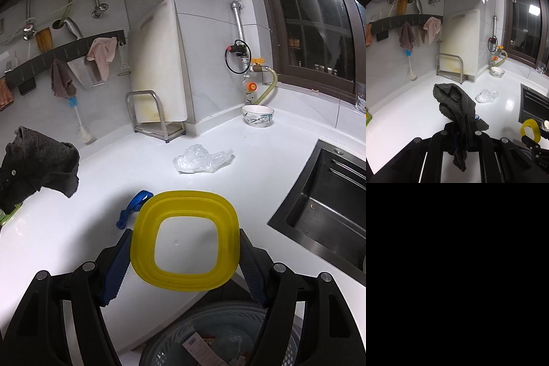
> Which of the bench at <404, 115> and the spot at pixel <484, 51> is at the greater distance from the camera?
The spot at pixel <484, 51>.
> what is the distance from camera to the spot at pixel <516, 68> minus the distance to the spot at pixel <475, 144>
A rough figure will do. Don't use digits.
Twenty-one inches.
> Would you say the spot at pixel <510, 128> is behind the spot at pixel <423, 31>, depth-wise, from the camera's view?
No.
> Tell me the distance from the viewpoint to the spot at pixel <498, 79>. A rough figure will do. Don't use digits.
Twenty-four inches.
> Distance of the spot at pixel <400, 123> from the lens? A rough figure will do. Don't use digits.
Eleven inches.
